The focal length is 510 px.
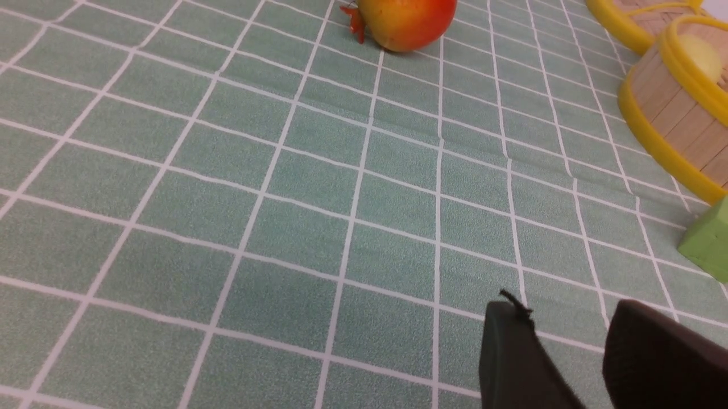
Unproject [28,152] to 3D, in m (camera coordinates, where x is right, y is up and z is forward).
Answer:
(-0.157, 0.027, 0.238)

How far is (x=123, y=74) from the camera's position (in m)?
0.293

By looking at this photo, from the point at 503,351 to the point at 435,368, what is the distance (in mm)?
146

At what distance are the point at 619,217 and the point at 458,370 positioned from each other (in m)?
0.189

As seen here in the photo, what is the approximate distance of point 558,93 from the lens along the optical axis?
0.446 m

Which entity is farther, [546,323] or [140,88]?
[140,88]

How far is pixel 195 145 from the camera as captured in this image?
27.3 centimetres

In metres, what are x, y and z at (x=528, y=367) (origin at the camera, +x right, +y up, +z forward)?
(0.026, -0.026, 0.084)

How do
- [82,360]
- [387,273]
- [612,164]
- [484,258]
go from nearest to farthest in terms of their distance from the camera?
[82,360] → [387,273] → [484,258] → [612,164]

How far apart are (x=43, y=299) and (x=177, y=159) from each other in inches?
3.68

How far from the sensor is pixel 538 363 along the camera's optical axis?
8.6 centimetres

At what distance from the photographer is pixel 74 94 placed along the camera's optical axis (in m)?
0.271

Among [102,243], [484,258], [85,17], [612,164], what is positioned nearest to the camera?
[102,243]

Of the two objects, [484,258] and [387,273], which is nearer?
[387,273]

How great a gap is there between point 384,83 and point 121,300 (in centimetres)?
23.6

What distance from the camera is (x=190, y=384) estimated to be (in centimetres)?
19.2

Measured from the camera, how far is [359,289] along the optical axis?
0.243 m

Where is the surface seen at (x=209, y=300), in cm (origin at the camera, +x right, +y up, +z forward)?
(-6.6, -3.8, 21.6)

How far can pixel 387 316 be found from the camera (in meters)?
0.238

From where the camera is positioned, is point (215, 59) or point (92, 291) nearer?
point (92, 291)

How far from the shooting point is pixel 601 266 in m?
0.310

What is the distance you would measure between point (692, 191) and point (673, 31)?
13.9 centimetres

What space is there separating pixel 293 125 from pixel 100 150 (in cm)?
10.5
